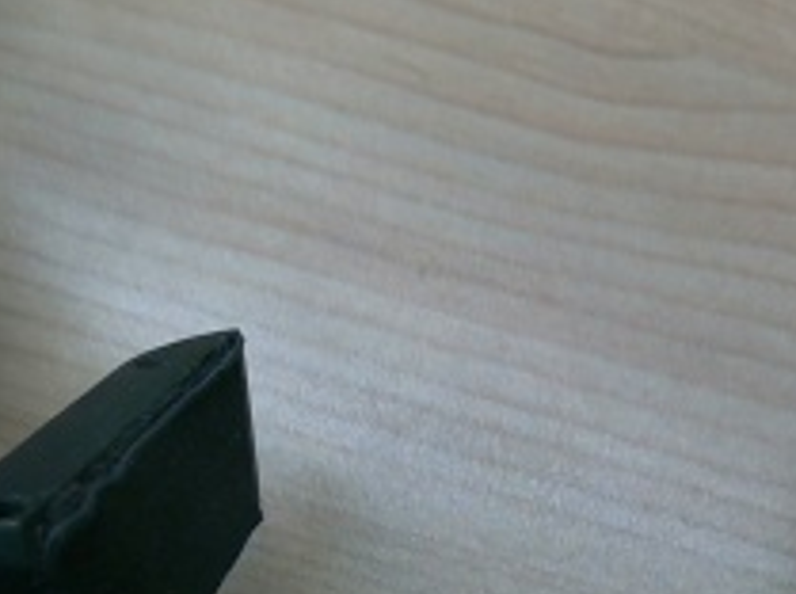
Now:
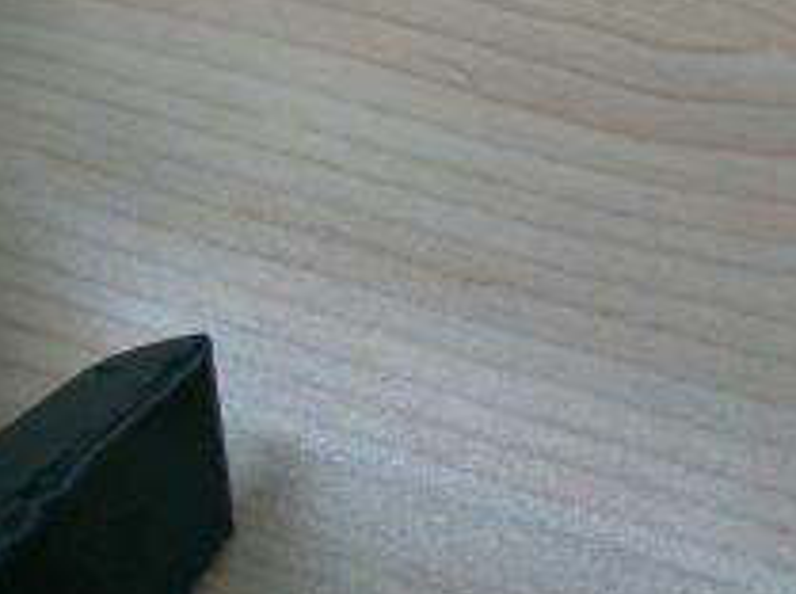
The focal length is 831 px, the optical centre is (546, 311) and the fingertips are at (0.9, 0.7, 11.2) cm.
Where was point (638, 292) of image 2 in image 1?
[575, 281]
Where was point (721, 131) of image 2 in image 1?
[653, 132]
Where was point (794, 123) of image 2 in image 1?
[719, 126]
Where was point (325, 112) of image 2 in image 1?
[289, 110]
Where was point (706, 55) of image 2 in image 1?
[641, 60]
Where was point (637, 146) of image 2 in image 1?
[577, 146]
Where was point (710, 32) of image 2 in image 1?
[645, 38]
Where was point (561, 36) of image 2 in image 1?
[509, 40]
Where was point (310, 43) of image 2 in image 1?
[274, 43]
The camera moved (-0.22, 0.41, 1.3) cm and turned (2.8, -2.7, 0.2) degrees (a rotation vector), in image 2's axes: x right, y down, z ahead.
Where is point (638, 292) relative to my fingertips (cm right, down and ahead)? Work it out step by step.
Match in image 1: (575, 281)
Lens distortion: small
Without the rotation = (575, 281) rotated by (-2.8, 2.7, -0.2) degrees = (614, 321)
Parallax in y = 321 - 292 = 29 px
Pixels from centre = 321 - 311 = 10 px
Depth = (focal length * move down - pixels from centre * move ahead) / parallax = (831 * 0.41 - 10 * 1.3) / 29 = (340.71 - 13) / 29 = 327.71 / 29 = 11.3 cm
Right of the camera = (x - centre x) * depth / focal length = (638 - 546) * 11.3 / 831 = 1.3 cm
Down from the camera = (y - centre y) * depth / focal length = (292 - 311) * 11.3 / 831 = -0.3 cm
From the fingertips = (right, down, depth) - fingertips = (1.3, -0.3, 11.3) - (0.9, 0.7, 11.2) = (0.4, -1.0, 0.1) cm
Is that point where the fingertips would close? yes
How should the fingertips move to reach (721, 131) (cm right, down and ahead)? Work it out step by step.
Match in image 1: (653, 132)
Lens distortion: small
Without the rotation = (653, 132) rotated by (-2.8, 2.7, -0.2) degrees = (691, 173)
Parallax in y = 173 - 131 = 42 px
Pixels from centre = 173 - 311 = -138 px
Depth = (focal length * move down - pixels from centre * move ahead) / parallax = (831 * 0.41 - (-138) * 1.3) / 42 = (340.71 - (-179.4)) / 42 = 520.11 / 42 = 12.4 cm
Right of the camera = (x - centre x) * depth / focal length = (721 - 546) * 12.4 / 831 = 2.6 cm
Down from the camera = (y - centre y) * depth / focal length = (131 - 311) * 12.4 / 831 = -2.7 cm
From the fingertips = (right, down, depth) - fingertips = (2.6, -2.7, 12.4) - (0.9, 0.7, 11.2) = (1.7, -3.4, 1.2) cm
Is that point where the fingertips would close? no
